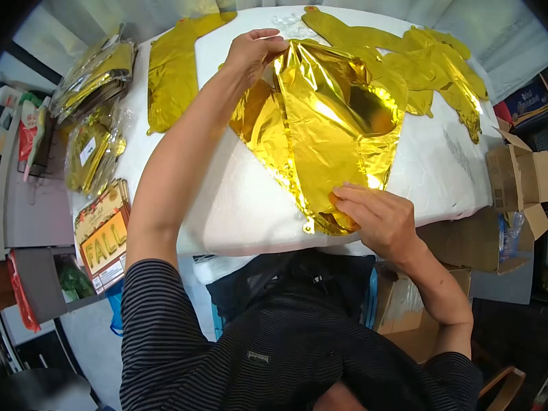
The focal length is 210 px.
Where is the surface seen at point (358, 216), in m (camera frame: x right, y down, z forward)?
(0.103, 0.013, 0.245)

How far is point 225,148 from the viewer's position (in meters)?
0.34

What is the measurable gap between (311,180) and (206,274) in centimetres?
38.1

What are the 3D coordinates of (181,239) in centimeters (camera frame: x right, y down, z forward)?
(-15.9, 5.6, 33.6)

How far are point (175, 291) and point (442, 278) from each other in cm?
38.5

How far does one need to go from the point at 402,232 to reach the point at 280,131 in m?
0.25

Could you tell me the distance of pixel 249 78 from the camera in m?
0.27

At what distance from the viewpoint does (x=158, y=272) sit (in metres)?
0.19

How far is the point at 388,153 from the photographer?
0.33m

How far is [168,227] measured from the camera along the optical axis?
0.747ft

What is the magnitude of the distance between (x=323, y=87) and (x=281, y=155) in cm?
14.2

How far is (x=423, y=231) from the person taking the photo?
0.72m

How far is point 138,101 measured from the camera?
36.5cm

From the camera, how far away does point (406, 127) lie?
1.101 ft

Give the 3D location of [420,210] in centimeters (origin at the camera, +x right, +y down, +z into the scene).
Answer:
(26.9, 0.6, 32.0)

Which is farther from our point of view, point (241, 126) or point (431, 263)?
point (241, 126)

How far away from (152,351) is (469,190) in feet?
1.97

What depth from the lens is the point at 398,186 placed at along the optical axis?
328 millimetres

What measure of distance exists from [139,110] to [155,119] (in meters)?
0.07
